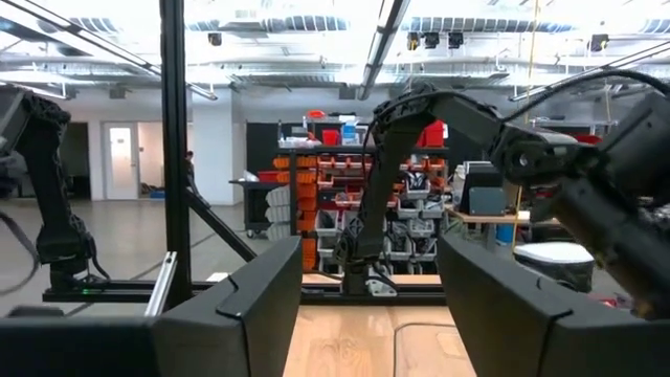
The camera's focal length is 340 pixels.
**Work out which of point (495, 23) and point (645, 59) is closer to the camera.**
Going with point (495, 23).

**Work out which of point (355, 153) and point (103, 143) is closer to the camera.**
Going with point (355, 153).

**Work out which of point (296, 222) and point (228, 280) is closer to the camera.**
Going with point (228, 280).

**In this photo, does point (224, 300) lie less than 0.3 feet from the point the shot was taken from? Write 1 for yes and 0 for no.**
1

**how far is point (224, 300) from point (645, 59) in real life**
Approximately 19.6 feet.

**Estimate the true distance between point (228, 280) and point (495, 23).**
14.3 feet

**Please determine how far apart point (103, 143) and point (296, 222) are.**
About 13.8 feet, straight-line.

